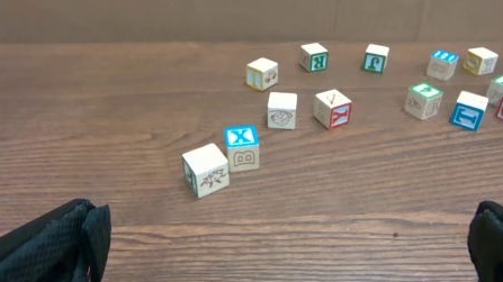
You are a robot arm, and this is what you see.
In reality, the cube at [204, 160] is 3.8 cm wide.
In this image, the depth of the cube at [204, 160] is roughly 31.5 cm.
